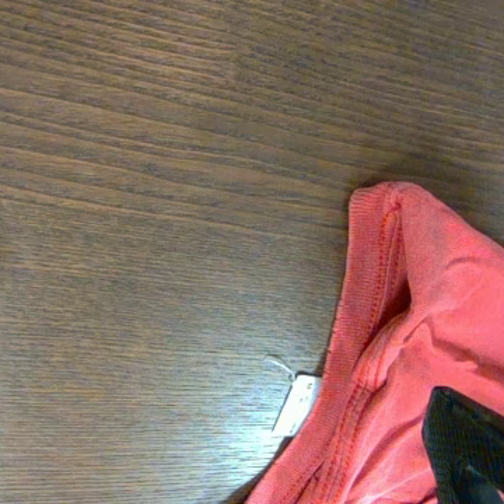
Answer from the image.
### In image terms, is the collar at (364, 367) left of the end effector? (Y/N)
N

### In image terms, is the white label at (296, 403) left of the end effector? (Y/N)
N

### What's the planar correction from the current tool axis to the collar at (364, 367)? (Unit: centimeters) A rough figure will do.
right by 7 cm; down by 6 cm

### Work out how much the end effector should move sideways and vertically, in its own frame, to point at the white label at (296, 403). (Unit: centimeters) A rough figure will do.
right by 4 cm; down by 8 cm

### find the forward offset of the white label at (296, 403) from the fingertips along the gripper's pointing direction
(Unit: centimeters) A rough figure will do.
roughly 8 cm

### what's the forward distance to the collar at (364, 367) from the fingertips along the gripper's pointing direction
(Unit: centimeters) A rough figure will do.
roughly 8 cm

